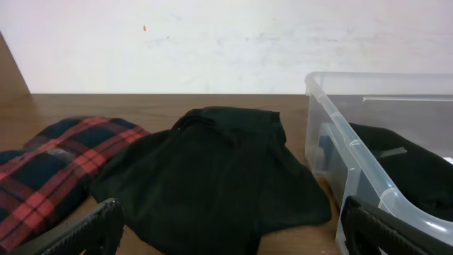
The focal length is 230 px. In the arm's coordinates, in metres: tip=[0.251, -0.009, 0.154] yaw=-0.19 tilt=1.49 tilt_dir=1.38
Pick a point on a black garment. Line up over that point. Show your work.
Black garment: pixel (209, 183)
Spot straight below the gripper: below the picture
Offset right in the picture: about -0.018 m
Offset up in the picture: about 0.138 m
Picture right, in the arm's axes = (cos(yaw), sin(yaw)) = (cos(-0.19), sin(-0.19)) = (0.982, -0.189)
Picture up, in the arm's axes = (-sin(yaw), cos(yaw)) = (0.189, 0.982)
Move = offset right * picture right + offset up * picture up = -0.018 * (0.982, -0.189) + 0.138 * (0.189, 0.982) = (0.008, 0.139) m
Goal = tip + move = (0.251, -0.009) + (0.008, 0.139) = (0.259, 0.130) m
Length of the move = sqrt(0.008^2 + 0.139^2) = 0.139 m
Lined up already (within 0.02 m)? 0.139 >= 0.02, so no
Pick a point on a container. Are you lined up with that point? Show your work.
Container: pixel (401, 103)
Spot straight below the gripper: below the picture
Offset right in the picture: about 0.275 m
Offset up in the picture: about 0.264 m
Picture right, in the arm's axes = (cos(yaw), sin(yaw)) = (cos(-0.19), sin(-0.19)) = (0.982, -0.189)
Picture up, in the arm's axes = (-sin(yaw), cos(yaw)) = (0.189, 0.982)
Move = offset right * picture right + offset up * picture up = 0.275 * (0.982, -0.189) + 0.264 * (0.189, 0.982) = (0.320, 0.207) m
Goal = tip + move = (0.251, -0.009) + (0.320, 0.207) = (0.571, 0.198) m
Length of the move = sqrt(0.320^2 + 0.207^2) = 0.381 m
Lined up (within 0.02 m)? 0.381 >= 0.02, so no
